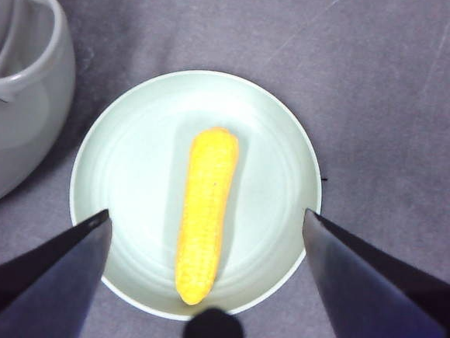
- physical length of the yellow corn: 13.4 cm
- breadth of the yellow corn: 3.2 cm
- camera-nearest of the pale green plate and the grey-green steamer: the grey-green steamer
